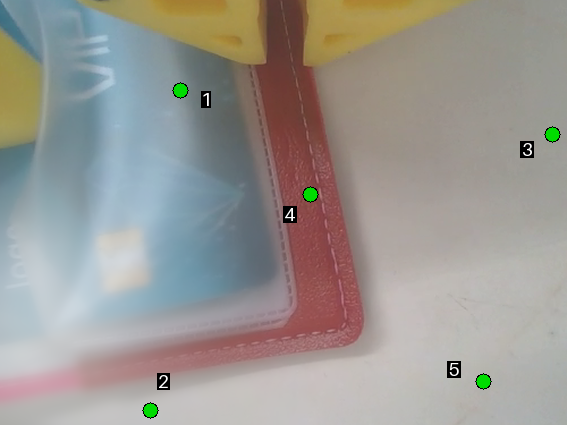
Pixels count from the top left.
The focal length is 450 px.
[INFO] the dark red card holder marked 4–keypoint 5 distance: 1.9 inches
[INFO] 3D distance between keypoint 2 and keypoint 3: 3.9 inches
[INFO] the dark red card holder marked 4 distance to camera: 3.5 inches
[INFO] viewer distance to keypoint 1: 3.6 inches
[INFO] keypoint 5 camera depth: 3.2 inches
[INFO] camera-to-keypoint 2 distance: 3.8 inches
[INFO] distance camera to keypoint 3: 3.2 inches
